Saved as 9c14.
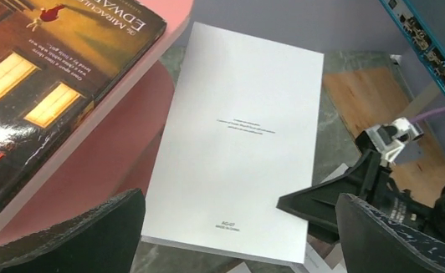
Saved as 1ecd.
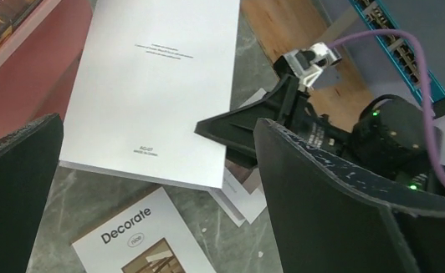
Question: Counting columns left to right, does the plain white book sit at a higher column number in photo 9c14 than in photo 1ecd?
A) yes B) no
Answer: A)

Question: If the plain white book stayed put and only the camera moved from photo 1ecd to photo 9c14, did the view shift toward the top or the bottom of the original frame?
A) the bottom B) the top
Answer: B)

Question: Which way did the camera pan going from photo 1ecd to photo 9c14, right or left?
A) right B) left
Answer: B)

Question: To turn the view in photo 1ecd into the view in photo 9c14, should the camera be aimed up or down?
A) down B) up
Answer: B)

